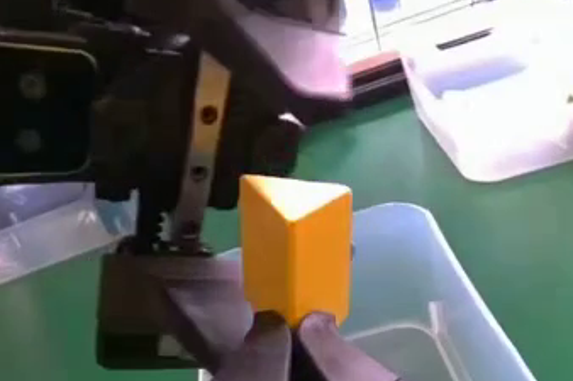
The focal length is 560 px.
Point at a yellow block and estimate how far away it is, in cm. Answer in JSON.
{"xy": [295, 212], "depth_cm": 10.4}
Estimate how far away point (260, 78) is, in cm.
11.2
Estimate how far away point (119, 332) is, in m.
0.18
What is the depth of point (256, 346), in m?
0.09
